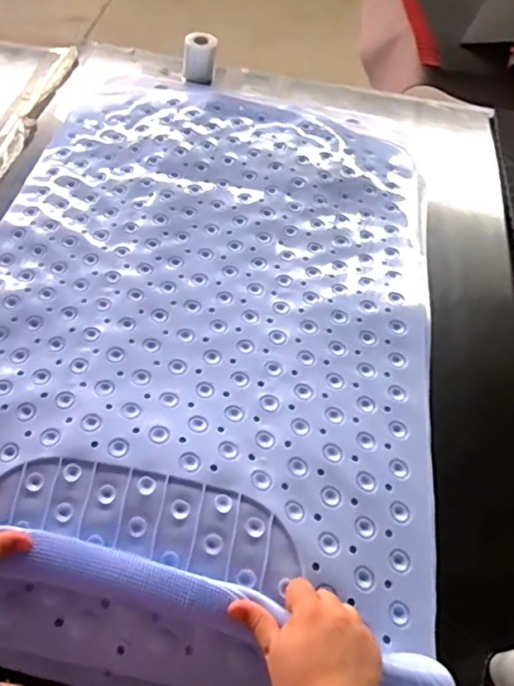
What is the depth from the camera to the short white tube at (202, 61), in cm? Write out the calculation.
Edge pixels: (202, 32), (196, 84)
Physical span across the view ≈ 10.7 cm
Span in pixels = √((202 - 196)² + (84 - 32)²) = 52 px
Focal length ≈ 550 px
Distance from the camera = focal length · physical span / span in pixels = 550 · 10.7 / 52 = 113.2 cm
